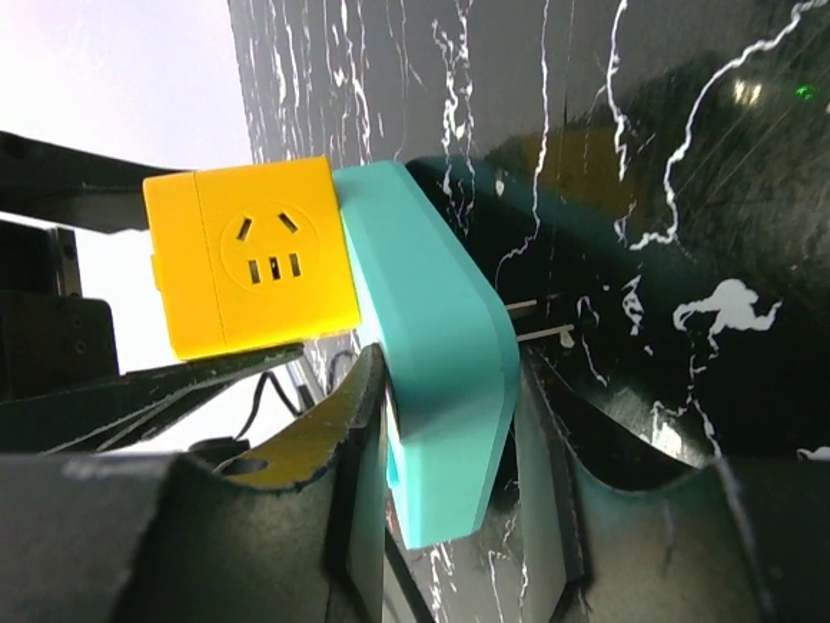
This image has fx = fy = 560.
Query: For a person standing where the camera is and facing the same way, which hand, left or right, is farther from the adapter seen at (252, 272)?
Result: right
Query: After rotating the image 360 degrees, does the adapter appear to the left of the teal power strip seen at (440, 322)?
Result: yes
